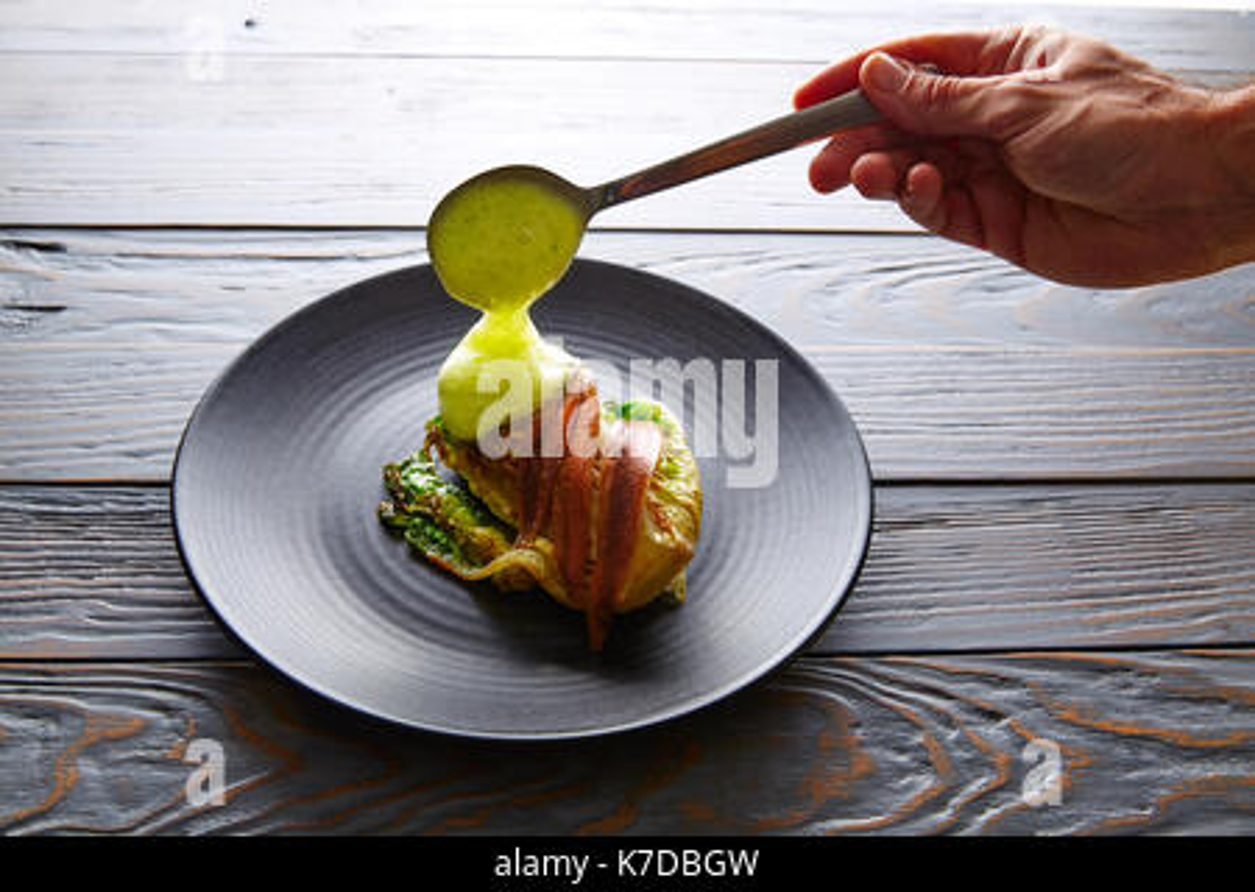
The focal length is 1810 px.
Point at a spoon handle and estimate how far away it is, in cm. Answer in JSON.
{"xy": [743, 149], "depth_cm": 72.1}
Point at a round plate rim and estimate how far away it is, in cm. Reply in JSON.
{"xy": [578, 731], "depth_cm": 62.5}
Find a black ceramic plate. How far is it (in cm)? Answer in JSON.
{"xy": [486, 636], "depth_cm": 67.2}
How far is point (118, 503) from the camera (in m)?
0.735
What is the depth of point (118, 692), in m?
0.663
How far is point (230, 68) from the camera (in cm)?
98.7
